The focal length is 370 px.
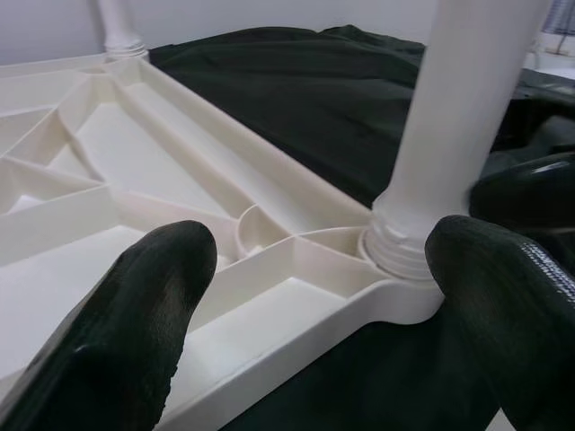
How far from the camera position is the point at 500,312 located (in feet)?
0.210

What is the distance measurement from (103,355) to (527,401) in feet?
0.218

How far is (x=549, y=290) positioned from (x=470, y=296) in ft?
0.064

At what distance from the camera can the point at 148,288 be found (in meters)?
0.060

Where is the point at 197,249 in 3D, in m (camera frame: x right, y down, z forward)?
(-0.021, 0.008, 0.085)

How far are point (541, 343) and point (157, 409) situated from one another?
61mm

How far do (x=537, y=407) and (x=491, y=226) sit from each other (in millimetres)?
34

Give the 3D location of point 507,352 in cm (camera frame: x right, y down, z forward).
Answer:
(3.8, 2.4, 6.3)

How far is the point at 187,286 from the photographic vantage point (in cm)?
8.2

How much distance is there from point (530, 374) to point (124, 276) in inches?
2.67

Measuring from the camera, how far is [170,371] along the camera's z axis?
0.065 m

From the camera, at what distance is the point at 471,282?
0.245 feet

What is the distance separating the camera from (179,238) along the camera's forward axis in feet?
0.257

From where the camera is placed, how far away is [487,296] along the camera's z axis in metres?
0.068

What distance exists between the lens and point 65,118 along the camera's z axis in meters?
0.165

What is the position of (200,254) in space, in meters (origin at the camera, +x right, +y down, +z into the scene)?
(-0.021, 0.010, 0.089)

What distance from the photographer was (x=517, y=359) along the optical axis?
0.199ft
